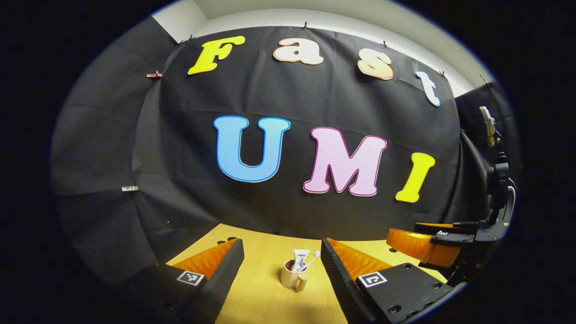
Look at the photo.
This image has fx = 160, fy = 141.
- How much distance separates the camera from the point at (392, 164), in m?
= 0.637
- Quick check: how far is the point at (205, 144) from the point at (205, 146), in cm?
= 1.3
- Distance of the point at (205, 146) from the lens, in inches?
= 26.3
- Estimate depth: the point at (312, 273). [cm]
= 44.6
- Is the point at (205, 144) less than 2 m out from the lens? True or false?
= True.
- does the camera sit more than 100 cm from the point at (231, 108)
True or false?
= False.
